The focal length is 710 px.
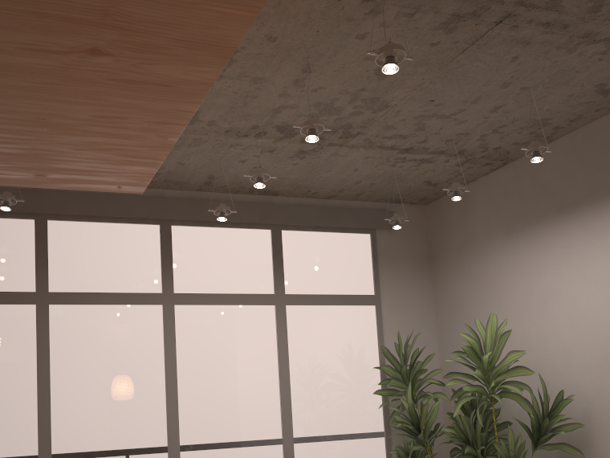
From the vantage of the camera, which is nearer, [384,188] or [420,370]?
[420,370]

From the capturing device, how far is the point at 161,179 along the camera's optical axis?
5881mm

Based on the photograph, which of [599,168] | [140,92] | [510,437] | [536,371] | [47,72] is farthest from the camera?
[536,371]

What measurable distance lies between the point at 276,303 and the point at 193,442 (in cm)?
142

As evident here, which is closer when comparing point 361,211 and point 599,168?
point 599,168

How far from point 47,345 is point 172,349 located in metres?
1.01

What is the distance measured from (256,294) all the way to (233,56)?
8.77 feet

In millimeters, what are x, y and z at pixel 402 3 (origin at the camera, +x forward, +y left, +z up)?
(3656, -467, 1078)

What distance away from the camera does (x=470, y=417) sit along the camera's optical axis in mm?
5147

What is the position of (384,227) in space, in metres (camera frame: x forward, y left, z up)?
(6.89, -0.76, 0.00)

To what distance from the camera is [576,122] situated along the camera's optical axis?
5.36m

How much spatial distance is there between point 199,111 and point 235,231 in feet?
5.96

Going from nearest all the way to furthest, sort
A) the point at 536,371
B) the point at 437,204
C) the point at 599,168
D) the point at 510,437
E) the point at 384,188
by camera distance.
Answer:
the point at 510,437 < the point at 599,168 < the point at 536,371 < the point at 384,188 < the point at 437,204

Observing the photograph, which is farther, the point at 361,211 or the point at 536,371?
the point at 361,211

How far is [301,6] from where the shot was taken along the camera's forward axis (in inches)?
142

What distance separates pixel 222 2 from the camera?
6.81 ft

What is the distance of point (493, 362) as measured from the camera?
5.13 m

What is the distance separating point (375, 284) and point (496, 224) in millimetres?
1223

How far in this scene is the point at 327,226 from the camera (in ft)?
21.9

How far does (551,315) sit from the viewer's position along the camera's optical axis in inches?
219

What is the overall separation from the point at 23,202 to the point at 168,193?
1.20 metres

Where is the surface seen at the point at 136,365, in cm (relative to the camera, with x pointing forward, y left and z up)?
(564, 138, -110)

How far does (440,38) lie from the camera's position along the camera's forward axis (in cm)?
402
